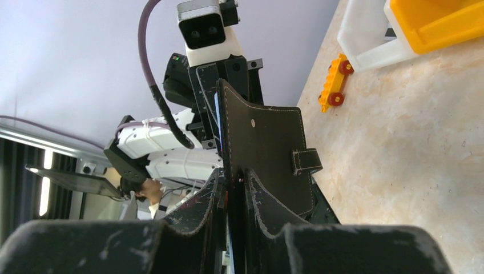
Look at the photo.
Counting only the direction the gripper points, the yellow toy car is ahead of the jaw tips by 28.7cm.
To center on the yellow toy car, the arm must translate right.
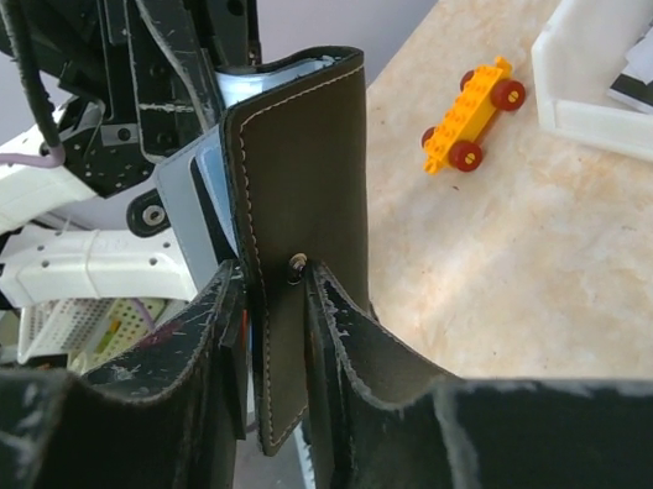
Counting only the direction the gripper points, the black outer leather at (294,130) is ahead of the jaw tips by 1.8cm.
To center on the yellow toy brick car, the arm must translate right.
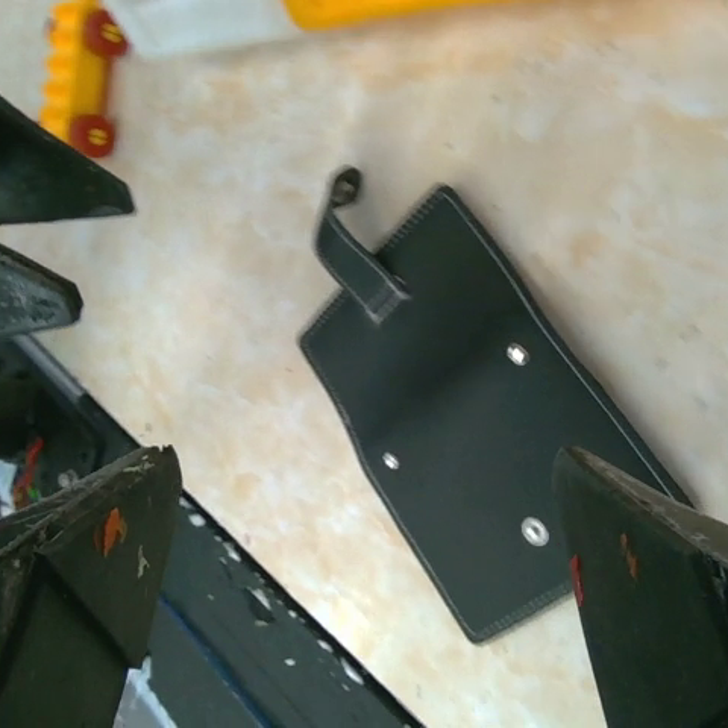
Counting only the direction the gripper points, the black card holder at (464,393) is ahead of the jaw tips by 7.8cm.
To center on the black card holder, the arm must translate right.
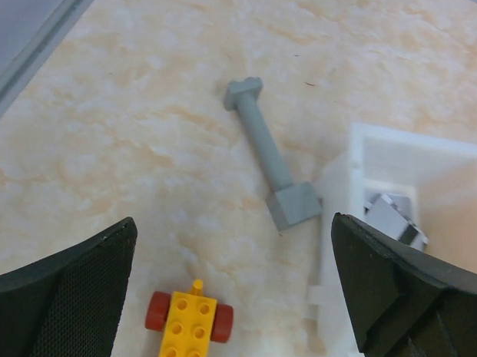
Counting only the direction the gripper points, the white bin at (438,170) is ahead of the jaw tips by 10.7cm.
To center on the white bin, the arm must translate right.
